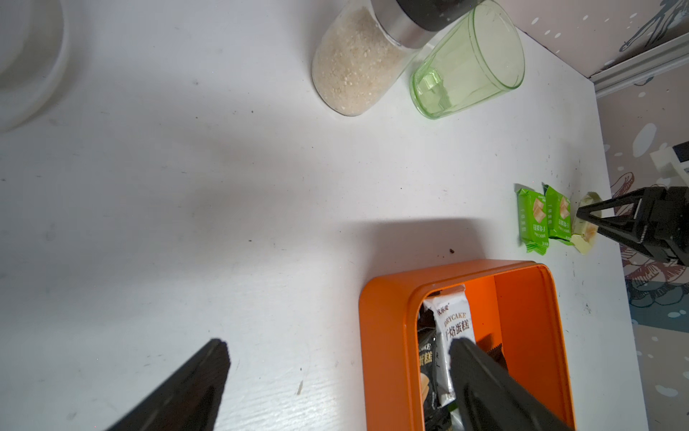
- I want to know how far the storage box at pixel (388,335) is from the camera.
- About 16 cm
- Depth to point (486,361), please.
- About 8 cm
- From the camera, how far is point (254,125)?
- About 17 cm
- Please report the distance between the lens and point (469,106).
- About 23 cm
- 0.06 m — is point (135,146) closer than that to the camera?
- No
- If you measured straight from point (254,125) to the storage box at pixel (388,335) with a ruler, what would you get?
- About 17 cm
